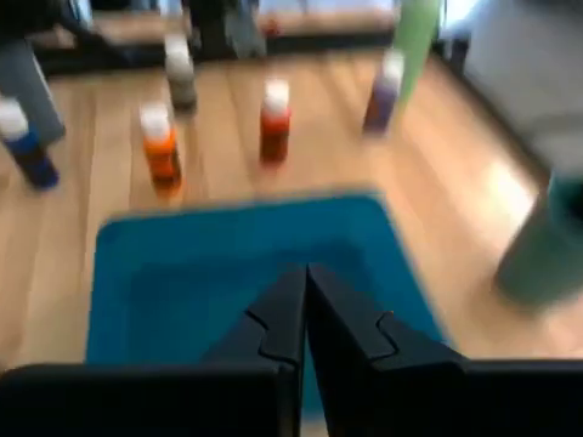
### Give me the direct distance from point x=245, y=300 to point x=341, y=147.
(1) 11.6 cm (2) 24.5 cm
2

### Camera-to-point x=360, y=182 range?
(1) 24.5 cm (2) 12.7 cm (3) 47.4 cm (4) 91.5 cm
3

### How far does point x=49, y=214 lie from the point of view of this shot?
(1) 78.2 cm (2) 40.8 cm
2

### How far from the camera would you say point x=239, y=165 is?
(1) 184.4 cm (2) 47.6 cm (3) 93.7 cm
2

